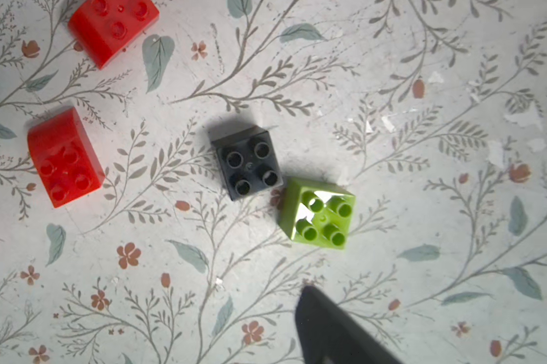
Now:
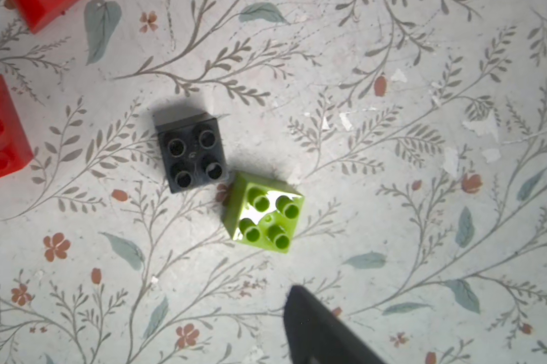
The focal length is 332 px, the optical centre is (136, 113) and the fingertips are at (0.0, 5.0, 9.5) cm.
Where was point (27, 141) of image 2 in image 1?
[99, 162]
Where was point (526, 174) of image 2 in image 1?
out of view
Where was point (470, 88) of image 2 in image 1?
[508, 83]
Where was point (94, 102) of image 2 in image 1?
[155, 124]
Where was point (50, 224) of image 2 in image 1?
[122, 235]
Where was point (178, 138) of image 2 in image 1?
[236, 151]
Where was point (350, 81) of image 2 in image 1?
[389, 87]
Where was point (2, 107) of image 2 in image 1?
[77, 135]
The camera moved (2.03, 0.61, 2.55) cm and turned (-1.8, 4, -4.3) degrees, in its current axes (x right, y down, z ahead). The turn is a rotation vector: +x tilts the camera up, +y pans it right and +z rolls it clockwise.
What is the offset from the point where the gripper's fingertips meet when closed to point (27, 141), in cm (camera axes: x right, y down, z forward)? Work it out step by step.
Match in image 1: (99, 162)
Lens distortion: small
With the camera's turn undone = (99, 162) rotated by (1.8, -4, 4.3) degrees = (72, 148)
Disparity in x = 72 - 27 = 45 px
Pixels from centre = 72 - 136 = -64 px
Depth = (focal length × move right - pixels from centre × move ahead) / disparity = (332 × 2.03 - (-64) × 2.55) / 45 = (673.96 - (-163.2)) / 45 = 837.16 / 45 = 18.6 cm
Right of the camera ≈ -6.1 cm
Down from the camera ≈ 1.4 cm
From the fingertips = (right, down, depth) - fingertips = (-6.1, 1.4, 18.6) - (0.0, 5.0, 9.5) = (-6.1, -3.6, 9.1) cm
Is that point where the fingertips would close? no
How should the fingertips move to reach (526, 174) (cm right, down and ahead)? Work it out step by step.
Match in image 1: out of view, so can't triangulate
Estimated depth ≈ 19.3 cm
Right of the camera ≈ 22.8 cm
Down from the camera ≈ 3.3 cm
From the fingertips = (right, down, depth) - fingertips = (22.8, 3.3, 19.3) - (0.0, 5.0, 9.5) = (22.8, -1.7, 9.8) cm
Is that point where the fingertips would close? no
